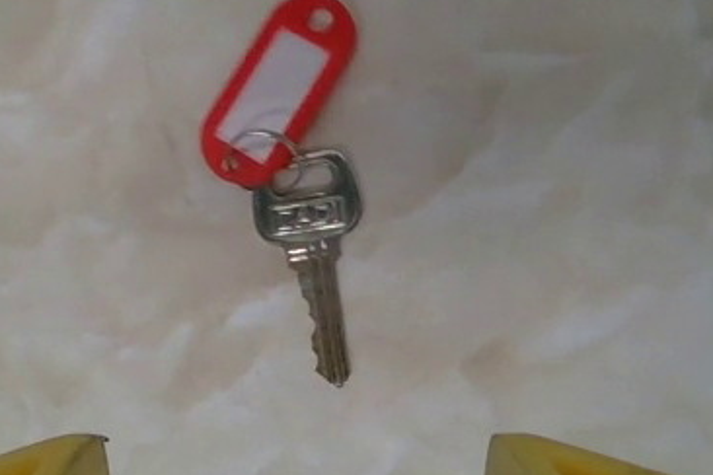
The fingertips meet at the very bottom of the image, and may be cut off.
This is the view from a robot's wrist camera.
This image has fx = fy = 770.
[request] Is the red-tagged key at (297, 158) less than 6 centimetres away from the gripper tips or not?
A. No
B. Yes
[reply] A
